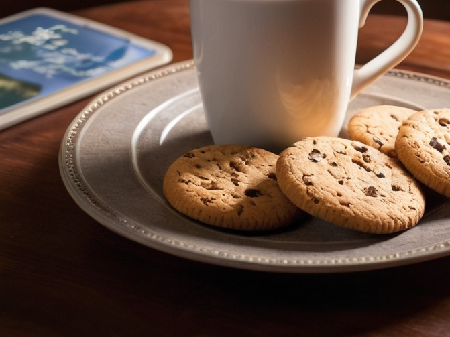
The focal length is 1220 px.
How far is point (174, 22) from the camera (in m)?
0.817
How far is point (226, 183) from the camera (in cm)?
56.1
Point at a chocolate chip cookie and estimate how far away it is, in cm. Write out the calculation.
Location: (350, 184)
Opposite edges: (277, 159), (422, 211)
Apparent size = √((422 − 277)² + (211 − 159)²) = 154 px
True size ≈ 7.0 cm
Distance from the camera = focal length × true size ÷ apparent size = 1220 × 7.0 ÷ 154 = 55.5 cm
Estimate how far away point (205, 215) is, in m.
0.543
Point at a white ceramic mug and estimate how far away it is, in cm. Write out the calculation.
Location: (286, 49)
Opposite edges: (198, 82), (416, 1)
Apparent size = √((416 − 198)² + (82 − 1)²) = 233 px
True size ≈ 11.7 cm
Distance from the camera = focal length × true size ÷ apparent size = 1220 × 11.7 ÷ 233 = 61.3 cm
